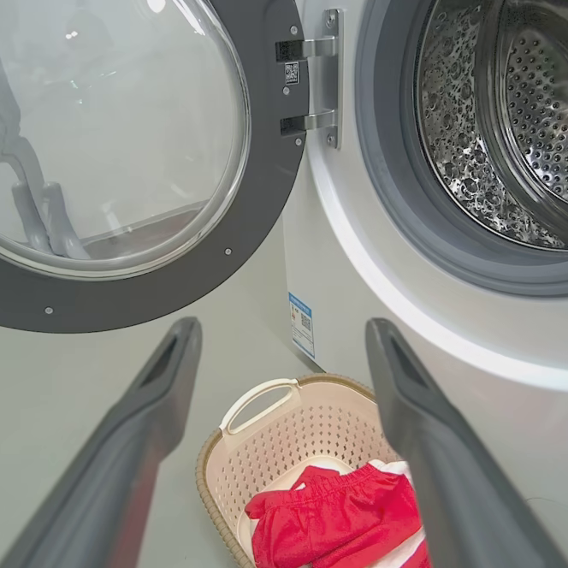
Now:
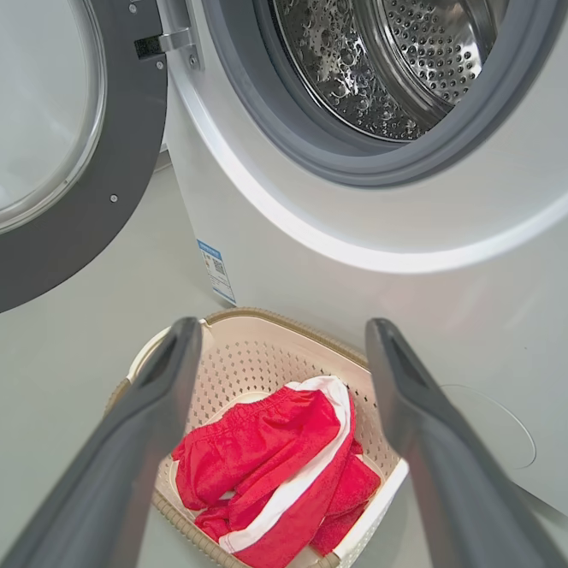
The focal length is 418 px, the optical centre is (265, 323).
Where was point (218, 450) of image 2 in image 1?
[301, 520]
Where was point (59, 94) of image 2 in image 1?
[211, 161]
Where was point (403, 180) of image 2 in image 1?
[536, 292]
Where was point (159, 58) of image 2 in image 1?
[299, 135]
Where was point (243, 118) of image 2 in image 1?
[370, 199]
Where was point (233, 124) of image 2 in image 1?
[357, 202]
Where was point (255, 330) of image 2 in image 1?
[342, 398]
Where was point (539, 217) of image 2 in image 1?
out of view
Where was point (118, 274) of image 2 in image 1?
[198, 306]
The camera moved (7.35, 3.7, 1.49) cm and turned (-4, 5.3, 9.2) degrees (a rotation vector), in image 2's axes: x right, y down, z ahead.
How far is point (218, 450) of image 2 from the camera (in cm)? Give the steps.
In image 1: (301, 520)
Lens distortion: small
Without the rotation = (301, 520) rotated by (4, -5.3, -9.2) degrees = (290, 479)
Shift in x = 290 - 218 = 72 px
Pixels from centre = 290 - 265 = 25 px
Depth = (focal length * move right - pixels from centre * move ahead) / shift = (418 * 7.35 - 25 * 1.49) / 72 = (3072.3 - 37.25) / 72 = 3035.05 / 72 = 42.2 cm
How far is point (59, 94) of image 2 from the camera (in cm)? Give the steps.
In image 1: (211, 161)
Lens distortion: small
Without the rotation = (211, 161) rotated by (4, -5.3, -9.2) degrees = (140, 138)
Shift in x = 140 - 59 = 81 px
Pixels from centre = 140 - 265 = -125 px
Depth = (focal length * move right - pixels from centre * move ahead) / shift = (418 * 7.35 - (-125) * 1.49) / 81 = (3072.3 - (-186.25)) / 81 = 3258.55 / 81 = 40.2 cm
